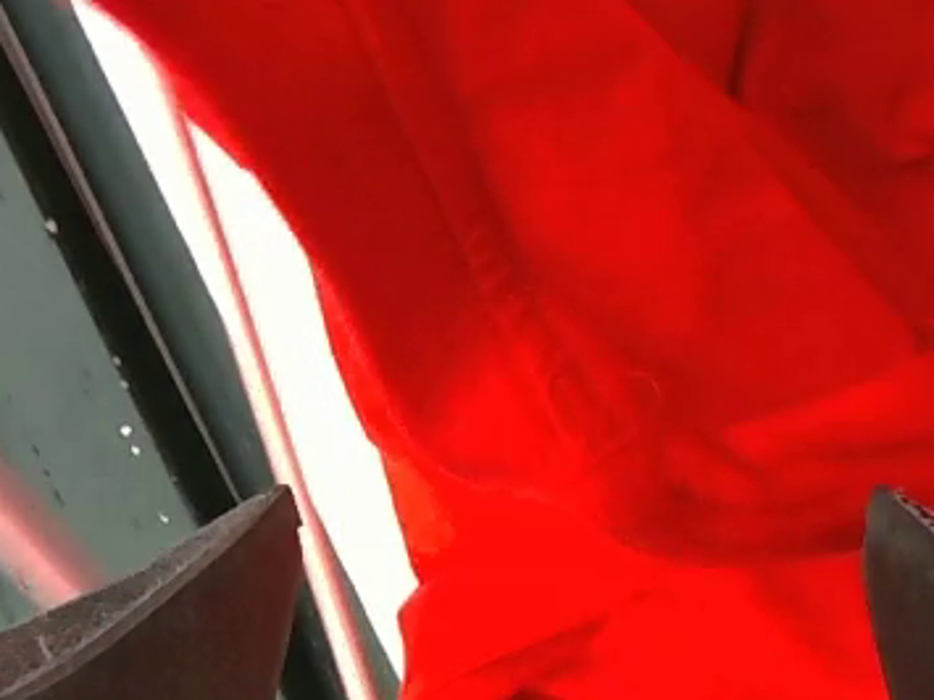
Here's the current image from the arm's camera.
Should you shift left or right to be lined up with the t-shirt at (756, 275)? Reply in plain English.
Right, judging by the image.

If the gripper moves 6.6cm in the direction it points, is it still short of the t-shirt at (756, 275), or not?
Nope.

